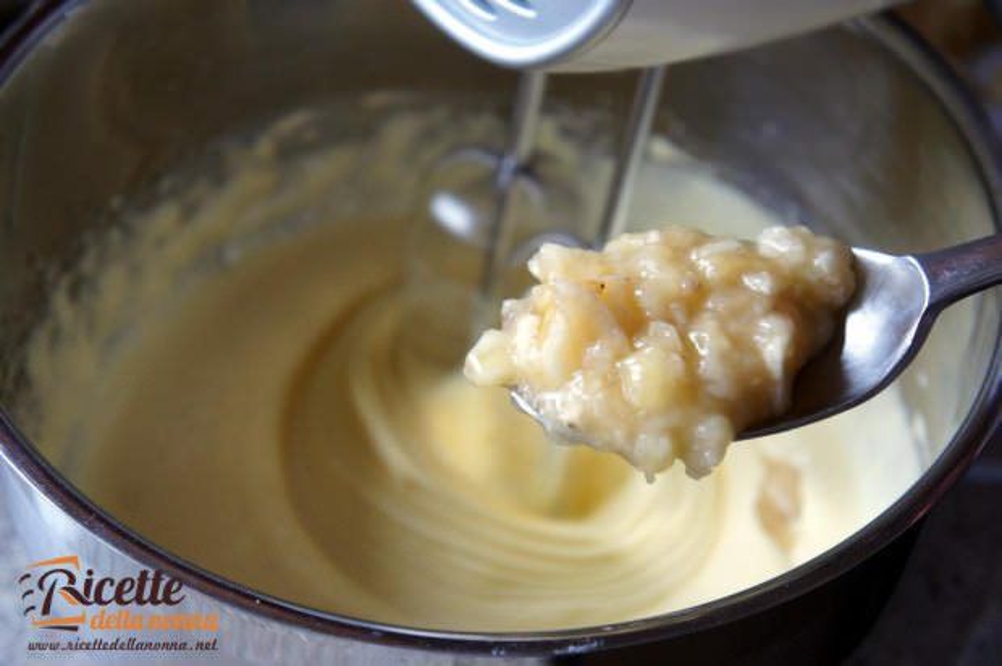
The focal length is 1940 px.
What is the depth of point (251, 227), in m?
0.415
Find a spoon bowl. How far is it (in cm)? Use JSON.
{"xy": [865, 332], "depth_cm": 28.9}
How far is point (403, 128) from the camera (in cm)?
41.7
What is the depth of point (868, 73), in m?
0.371
